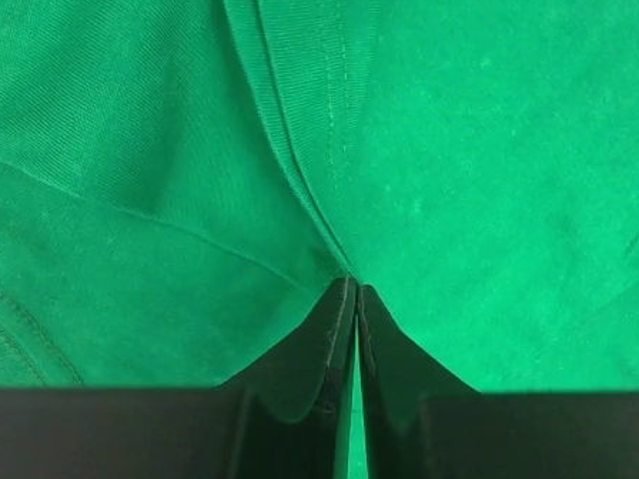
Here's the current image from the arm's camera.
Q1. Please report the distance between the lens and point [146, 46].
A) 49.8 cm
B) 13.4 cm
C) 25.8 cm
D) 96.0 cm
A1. B) 13.4 cm

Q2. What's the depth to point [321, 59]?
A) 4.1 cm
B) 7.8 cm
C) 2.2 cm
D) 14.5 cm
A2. D) 14.5 cm

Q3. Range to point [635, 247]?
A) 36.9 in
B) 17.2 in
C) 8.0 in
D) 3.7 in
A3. C) 8.0 in

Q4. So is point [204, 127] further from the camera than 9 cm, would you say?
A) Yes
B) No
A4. A) Yes

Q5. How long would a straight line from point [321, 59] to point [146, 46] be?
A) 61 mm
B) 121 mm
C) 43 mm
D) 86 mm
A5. C) 43 mm

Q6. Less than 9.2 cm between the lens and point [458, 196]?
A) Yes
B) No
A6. B) No

